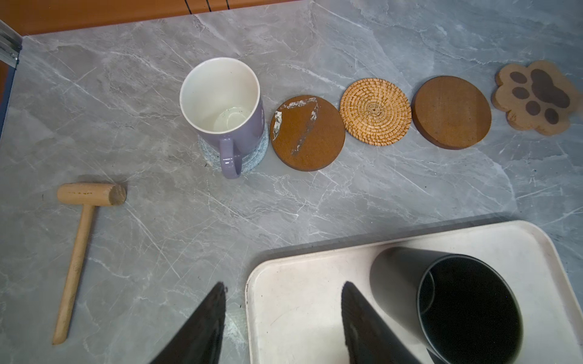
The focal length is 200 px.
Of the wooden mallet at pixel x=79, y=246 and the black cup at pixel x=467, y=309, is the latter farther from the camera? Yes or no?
No.

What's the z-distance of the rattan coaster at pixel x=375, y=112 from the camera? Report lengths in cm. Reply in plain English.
The rattan coaster at pixel x=375, y=112 is at a depth of 30.8 cm.

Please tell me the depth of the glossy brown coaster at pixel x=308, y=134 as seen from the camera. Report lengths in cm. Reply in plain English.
The estimated depth of the glossy brown coaster at pixel x=308, y=134 from the camera is 29.4 cm.

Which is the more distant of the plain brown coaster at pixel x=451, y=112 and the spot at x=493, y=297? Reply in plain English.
Of the plain brown coaster at pixel x=451, y=112 and the spot at x=493, y=297, the one sitting further away is the plain brown coaster at pixel x=451, y=112.

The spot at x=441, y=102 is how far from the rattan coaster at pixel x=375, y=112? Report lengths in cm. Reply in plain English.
Between the rattan coaster at pixel x=375, y=112 and the spot at x=441, y=102, the distance is 9.7 cm.

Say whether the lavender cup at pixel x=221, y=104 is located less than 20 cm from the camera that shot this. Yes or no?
No.

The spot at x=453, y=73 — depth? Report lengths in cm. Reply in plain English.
In this image, the depth of the spot at x=453, y=73 is roughly 32.8 cm.

